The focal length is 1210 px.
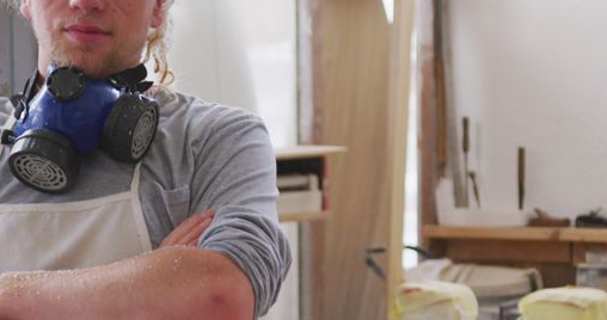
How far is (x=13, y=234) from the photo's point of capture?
5.63ft

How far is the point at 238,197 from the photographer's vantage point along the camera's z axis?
5.58 ft

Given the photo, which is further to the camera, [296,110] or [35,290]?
[296,110]

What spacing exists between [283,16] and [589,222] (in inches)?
59.5

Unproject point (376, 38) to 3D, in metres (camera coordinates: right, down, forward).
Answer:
(0.32, -0.52, 5.29)

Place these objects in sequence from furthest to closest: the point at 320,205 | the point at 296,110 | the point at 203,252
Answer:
the point at 296,110
the point at 320,205
the point at 203,252

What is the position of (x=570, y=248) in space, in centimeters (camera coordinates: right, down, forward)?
(109, 36, 497)

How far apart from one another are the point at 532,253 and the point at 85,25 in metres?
3.60

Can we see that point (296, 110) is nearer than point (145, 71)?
No

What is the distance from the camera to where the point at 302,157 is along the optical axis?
4304 millimetres

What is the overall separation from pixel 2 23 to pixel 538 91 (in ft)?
10.8

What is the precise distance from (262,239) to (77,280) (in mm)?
253

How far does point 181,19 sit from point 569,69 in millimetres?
1664

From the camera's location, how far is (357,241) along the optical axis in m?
5.22

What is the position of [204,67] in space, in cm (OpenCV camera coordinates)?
(-39, -36, 478)

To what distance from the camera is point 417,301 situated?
11.1 ft

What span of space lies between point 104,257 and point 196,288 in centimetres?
21

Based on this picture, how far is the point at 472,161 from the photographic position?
5444 millimetres

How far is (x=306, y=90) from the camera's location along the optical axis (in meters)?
5.04

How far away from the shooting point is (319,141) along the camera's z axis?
5.05 metres

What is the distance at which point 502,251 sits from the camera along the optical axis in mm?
5170

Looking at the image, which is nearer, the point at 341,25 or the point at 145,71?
the point at 145,71

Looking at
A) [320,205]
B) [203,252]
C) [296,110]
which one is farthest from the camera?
[296,110]
